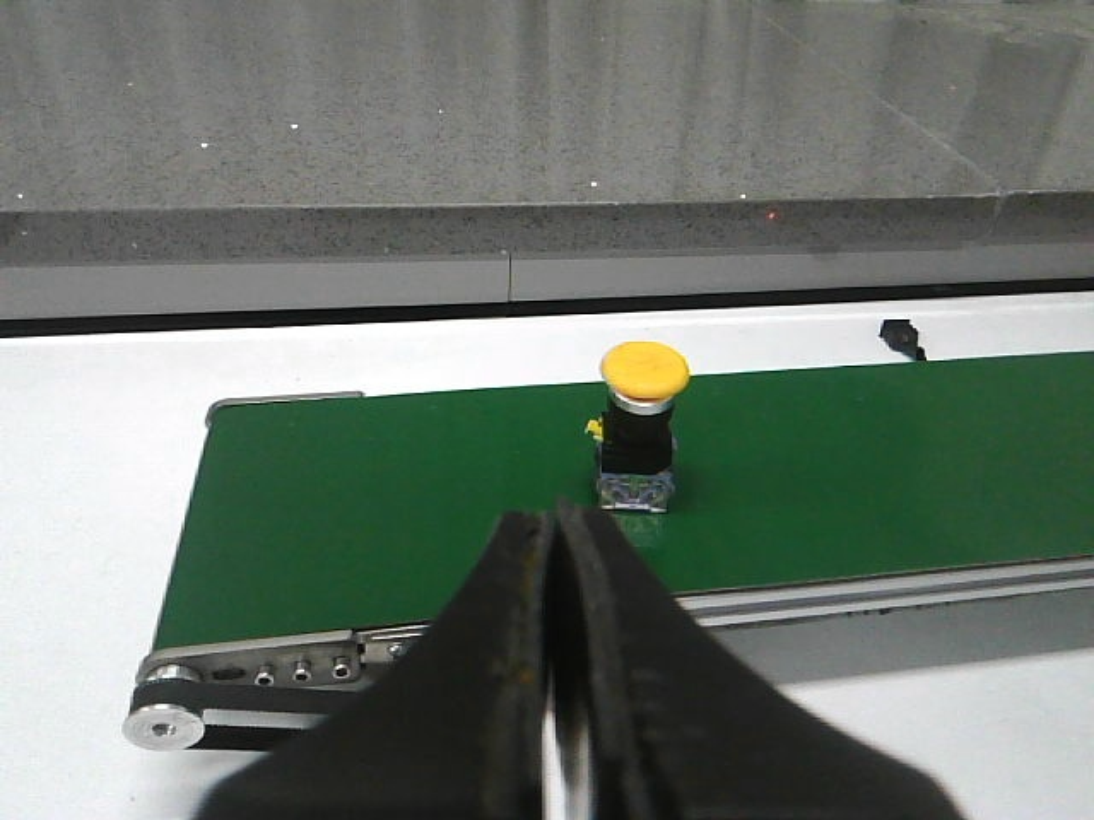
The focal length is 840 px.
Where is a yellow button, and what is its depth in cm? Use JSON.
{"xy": [646, 371], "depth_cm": 35.1}
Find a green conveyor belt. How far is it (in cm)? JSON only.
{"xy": [344, 513], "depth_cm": 38.0}
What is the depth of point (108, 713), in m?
0.37
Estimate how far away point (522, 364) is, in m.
0.60
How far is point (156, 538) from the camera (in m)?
0.45
